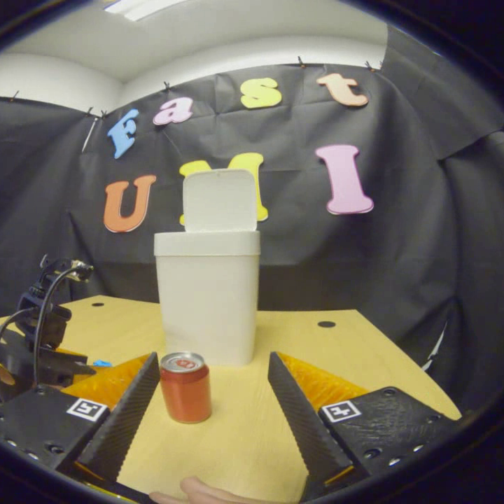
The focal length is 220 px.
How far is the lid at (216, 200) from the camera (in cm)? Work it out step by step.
Physical size ≈ 19.1 cm
Opposite edges: (182, 201), (255, 199)
Size in the image = √((255 − 182)² + (201 − 199)²) = 73 px
Distance from the camera = focal length × physical size ÷ size in the image = 220 × 19.1 ÷ 73 = 57.6 cm
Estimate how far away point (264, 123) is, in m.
0.757
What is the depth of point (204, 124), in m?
0.857
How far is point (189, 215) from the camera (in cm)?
57.9
